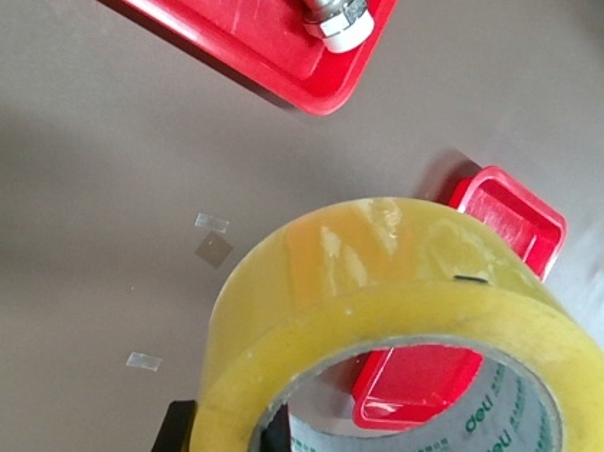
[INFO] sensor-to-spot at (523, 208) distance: 0.71m
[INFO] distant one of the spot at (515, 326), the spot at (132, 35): the spot at (132, 35)
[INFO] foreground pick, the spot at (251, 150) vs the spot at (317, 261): the spot at (317, 261)
